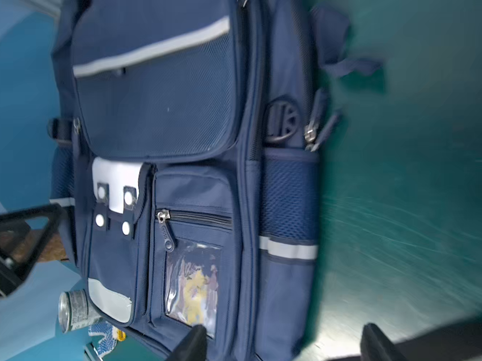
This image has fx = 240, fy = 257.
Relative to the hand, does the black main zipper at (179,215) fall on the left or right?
left

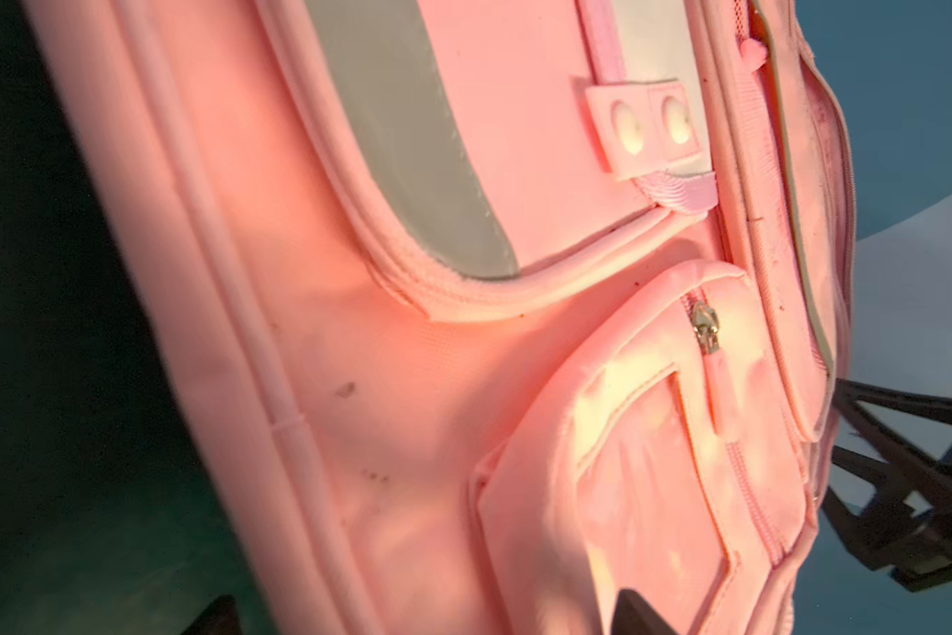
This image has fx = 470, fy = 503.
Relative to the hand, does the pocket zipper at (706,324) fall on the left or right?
right

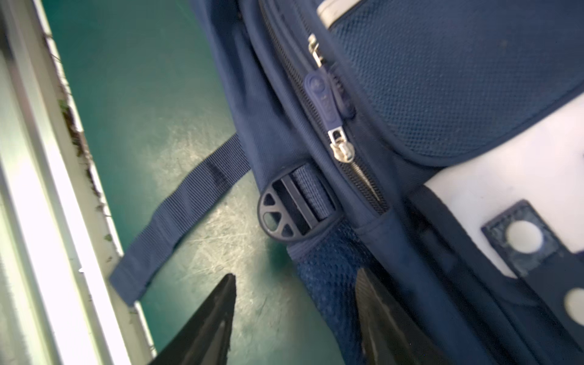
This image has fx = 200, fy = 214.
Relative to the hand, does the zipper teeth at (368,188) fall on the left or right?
right

